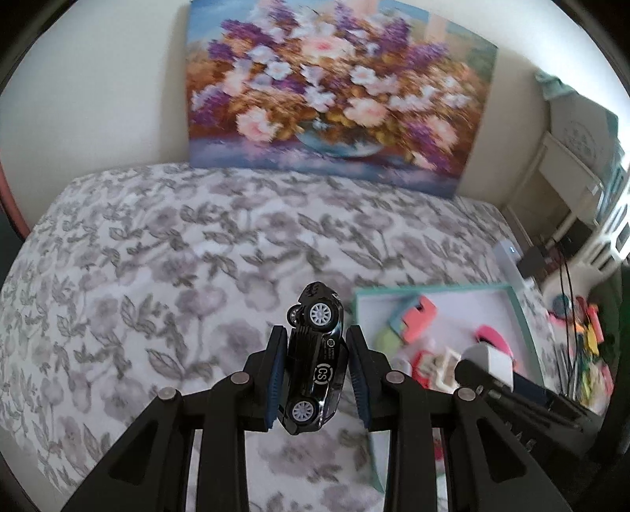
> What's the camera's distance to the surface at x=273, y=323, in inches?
I'd say 11 inches.
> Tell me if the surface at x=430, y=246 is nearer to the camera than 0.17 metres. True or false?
false
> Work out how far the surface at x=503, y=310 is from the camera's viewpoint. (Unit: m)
0.31 metres from the camera.
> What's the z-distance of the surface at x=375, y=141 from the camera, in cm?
Depth: 40 centimetres.
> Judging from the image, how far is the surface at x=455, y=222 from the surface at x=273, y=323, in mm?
About 396 millimetres.
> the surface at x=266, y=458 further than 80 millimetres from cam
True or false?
true
